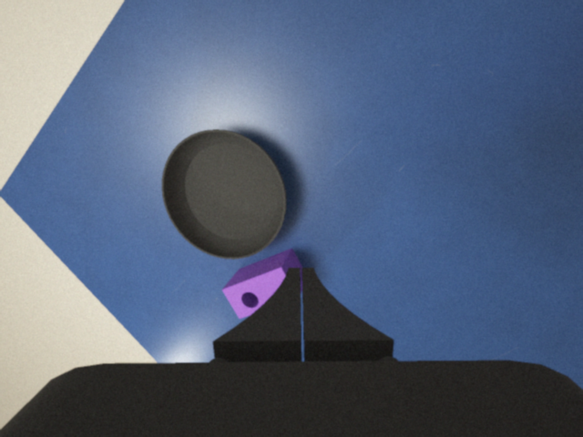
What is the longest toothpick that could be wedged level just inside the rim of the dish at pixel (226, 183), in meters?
About 0.144 m.
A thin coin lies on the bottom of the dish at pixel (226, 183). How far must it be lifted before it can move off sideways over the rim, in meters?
About 0.024 m.
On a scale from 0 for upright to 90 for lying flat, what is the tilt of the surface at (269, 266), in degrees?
About 0 degrees.
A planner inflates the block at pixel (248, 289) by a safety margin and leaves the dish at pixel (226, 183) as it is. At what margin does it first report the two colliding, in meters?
About 0.018 m.
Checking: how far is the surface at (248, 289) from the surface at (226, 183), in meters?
About 0.126 m.
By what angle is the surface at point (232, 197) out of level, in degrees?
About 0 degrees.
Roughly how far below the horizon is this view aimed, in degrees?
About 67 degrees.
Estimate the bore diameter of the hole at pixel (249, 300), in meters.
About 0.021 m.
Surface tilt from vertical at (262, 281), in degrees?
About 90 degrees.
